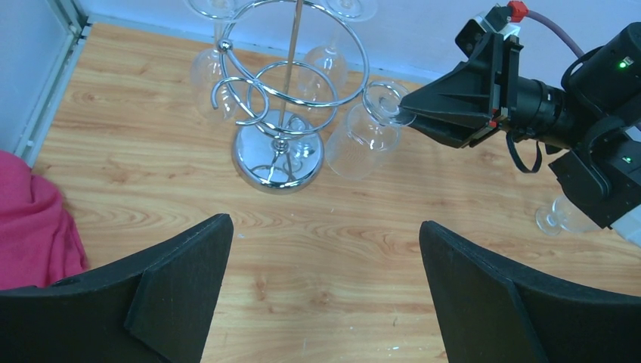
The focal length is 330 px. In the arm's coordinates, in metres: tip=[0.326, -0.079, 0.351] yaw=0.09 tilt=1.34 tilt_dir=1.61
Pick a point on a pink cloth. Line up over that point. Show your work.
Pink cloth: at (30, 227)
Spot straight below the gripper: (269, 304)
Offset right in the picture ≈ -0.285 m
Offset up in the picture ≈ 0.066 m
Picture right, in the arm's axes = (cos(yaw), sin(yaw)) = (cos(0.09), sin(0.09)) = (0.996, 0.090)
Picture up, in the arm's axes = (-sin(yaw), cos(yaw)) = (-0.090, 0.996)
Move = offset right × picture right + offset up × picture up = -0.285 × (0.996, 0.090) + 0.066 × (-0.090, 0.996) = (-0.290, 0.040) m
Target = tip + move = (0.326, -0.079) + (-0.290, 0.040) = (0.036, -0.039) m
Length of the move = √((-0.290)² + 0.040²) = 0.293 m
Already lined up (within 0.02 m)? 0.293 ≥ 0.02, so no
